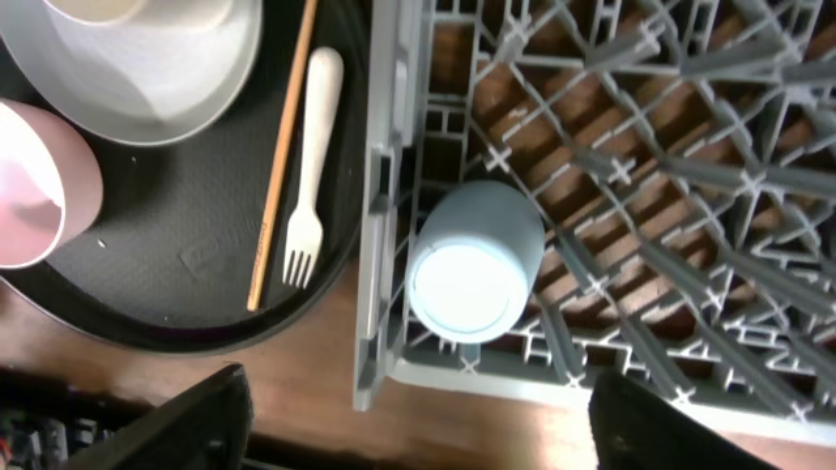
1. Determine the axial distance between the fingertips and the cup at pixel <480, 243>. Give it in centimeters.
about 9.5 cm
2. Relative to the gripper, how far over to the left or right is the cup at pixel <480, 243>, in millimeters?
28 mm right
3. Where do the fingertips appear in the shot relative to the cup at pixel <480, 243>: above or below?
below
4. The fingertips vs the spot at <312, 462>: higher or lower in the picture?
higher
